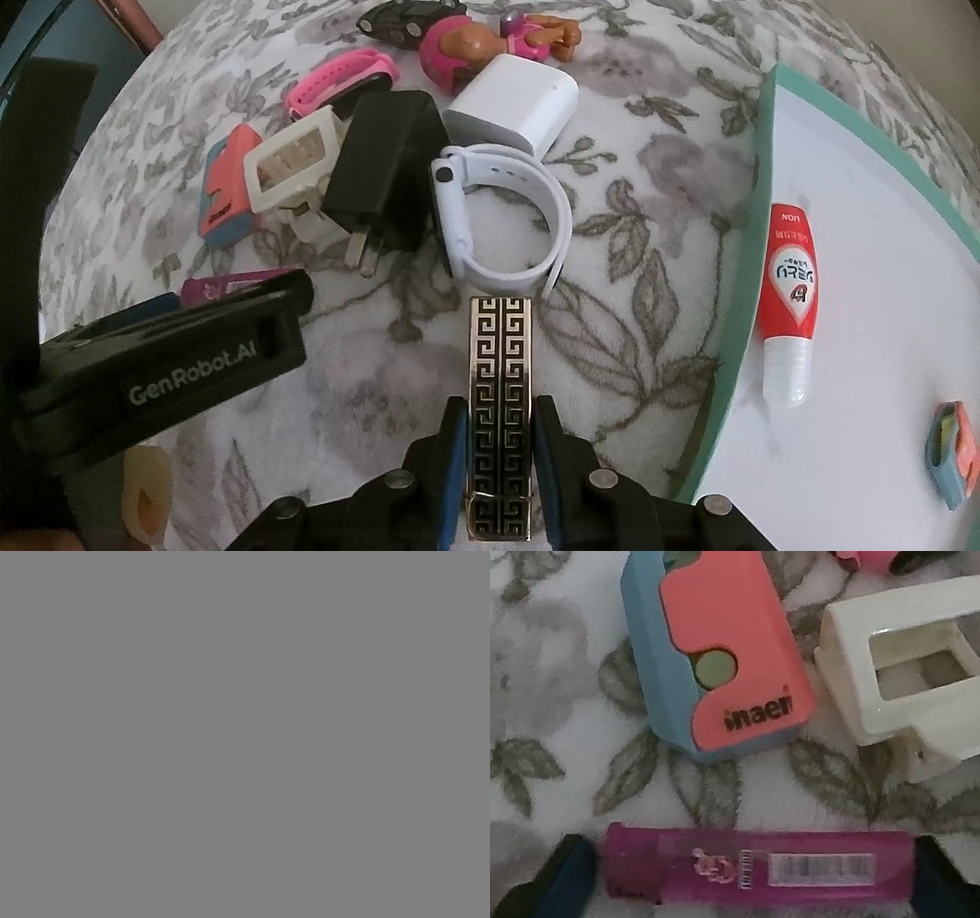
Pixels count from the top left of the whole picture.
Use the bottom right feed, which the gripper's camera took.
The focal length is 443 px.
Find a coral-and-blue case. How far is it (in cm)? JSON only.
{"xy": [719, 653], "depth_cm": 11.3}
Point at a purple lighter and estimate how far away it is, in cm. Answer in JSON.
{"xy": [759, 869], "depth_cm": 10.5}
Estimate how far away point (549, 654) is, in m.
0.133
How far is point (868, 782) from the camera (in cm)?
12.2
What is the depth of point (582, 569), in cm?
14.2
